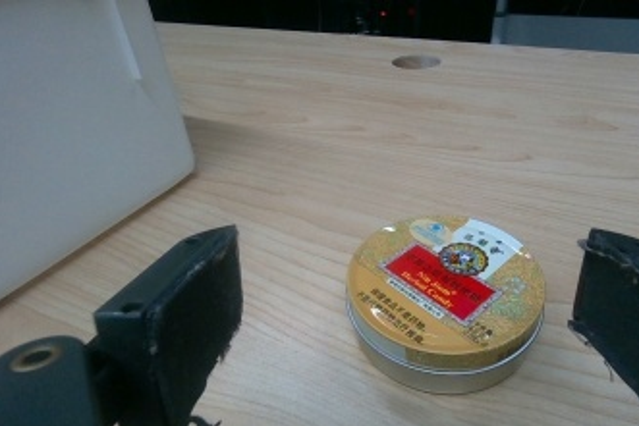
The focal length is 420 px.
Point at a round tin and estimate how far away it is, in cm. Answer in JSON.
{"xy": [444, 276], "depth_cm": 15.1}
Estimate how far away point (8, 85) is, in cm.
16.4
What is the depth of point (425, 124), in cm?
30.9
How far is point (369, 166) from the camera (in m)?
0.264
